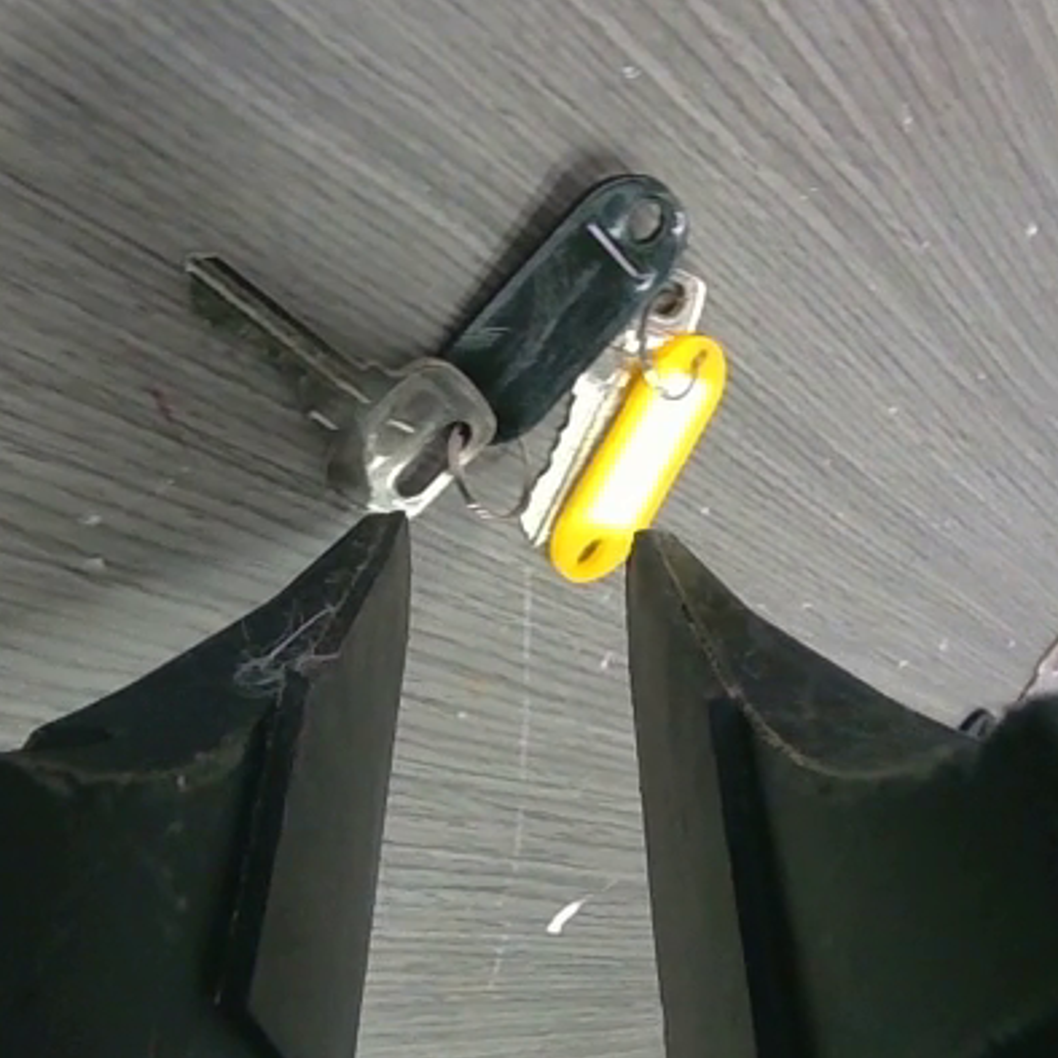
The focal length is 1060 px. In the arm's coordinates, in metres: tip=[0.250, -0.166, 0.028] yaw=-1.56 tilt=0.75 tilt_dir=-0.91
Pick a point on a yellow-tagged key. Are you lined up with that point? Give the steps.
Yellow-tagged key: pixel (616, 500)
Where the gripper would land if it went straight down: (445, 492)
Error right in the picture ~ 0.033 m
Error up in the picture ~ -0.011 m
Picture right, in the arm's axes = (cos(yaw), sin(yaw)) = (cos(-1.56), sin(-1.56)) = (0.011, -1.000)
Picture up, in the arm's axes = (-sin(yaw), cos(yaw)) = (1.000, 0.011)
Move = error right * picture right + error up * picture up = 0.033 * (0.011, -1.000) + (-0.011) * (1.000, 0.011) = (-0.011, -0.033) m
Goal = tip + move = (0.250, -0.166) + (-0.011, -0.033) = (0.239, -0.199) m
Distance to move = sqrt((-0.011)**2 + (-0.033)**2) = 0.035 m
Lined up (within 0.02 m)? 0.035 >= 0.02, so no
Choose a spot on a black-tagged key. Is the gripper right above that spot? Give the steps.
Black-tagged key: pixel (616, 248)
Where the gripper would land if it went straight down: (445, 492)
Error right in the picture ~ 0.026 m
Error up in the picture ~ 0.036 m
Picture right, in the arm's axes = (cos(yaw), sin(yaw)) = (cos(-1.56), sin(-1.56)) = (0.011, -1.000)
Picture up, in the arm's axes = (-sin(yaw), cos(yaw)) = (1.000, 0.011)
Move = error right * picture right + error up * picture up = 0.026 * (0.011, -1.000) + 0.036 * (1.000, 0.011) = (0.036, -0.026) m
Goal = tip + move = (0.250, -0.166) + (0.036, -0.026) = (0.286, -0.192) m
Distance to move = sqrt(0.036**2 + (-0.026)**2) = 0.044 m
Lined up (within 0.02 m)? 0.044 >= 0.02, so no
